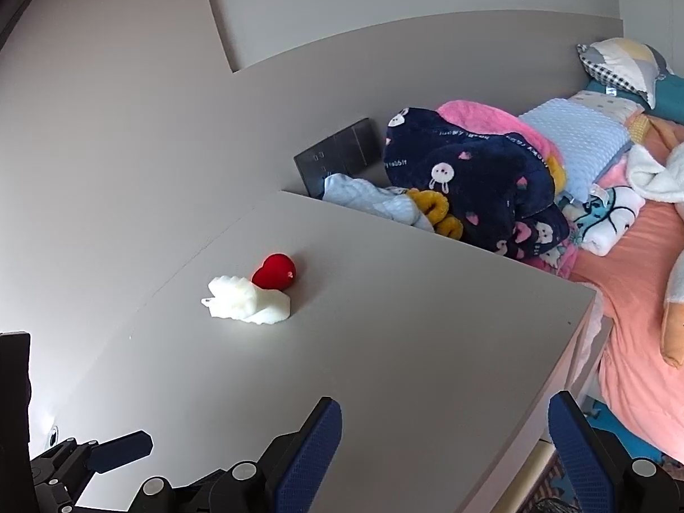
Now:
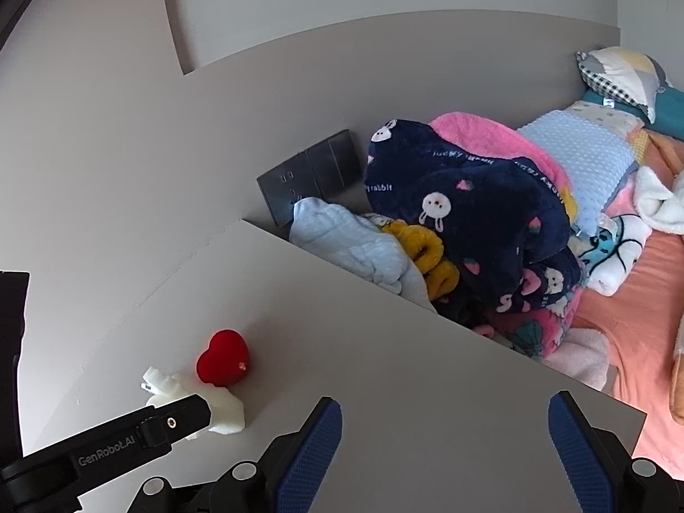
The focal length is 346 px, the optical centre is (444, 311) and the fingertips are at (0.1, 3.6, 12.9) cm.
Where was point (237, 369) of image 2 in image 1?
[286, 277]
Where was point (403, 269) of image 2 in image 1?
[415, 218]
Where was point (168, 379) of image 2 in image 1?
[232, 279]
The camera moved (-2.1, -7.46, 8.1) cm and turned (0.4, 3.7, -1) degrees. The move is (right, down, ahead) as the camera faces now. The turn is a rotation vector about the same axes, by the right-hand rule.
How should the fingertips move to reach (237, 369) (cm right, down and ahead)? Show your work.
Match in image 1: (286, 277)
Lens distortion: too large to triangulate
Depth by eye ≈ 21.5 cm
Right of the camera ≈ -15.0 cm
Down from the camera ≈ 4.1 cm
Offset = (right, down, depth) - fingertips = (-15.0, 4.1, 21.5) - (0.1, 3.6, 12.9) = (-15.1, 0.5, 8.6) cm
Would the fingertips close on that exact spot? no
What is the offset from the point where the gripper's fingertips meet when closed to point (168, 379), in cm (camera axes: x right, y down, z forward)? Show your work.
Match in image 1: (232, 279)
Lens distortion: too large to triangulate
Depth by eye ≈ 16.7 cm
Right of the camera ≈ -17.9 cm
Down from the camera ≈ 4.4 cm
Offset = (right, down, depth) - fingertips = (-17.9, 4.4, 16.7) - (0.1, 3.6, 12.9) = (-18.0, 0.8, 3.8) cm
Would the fingertips close on that exact spot? no
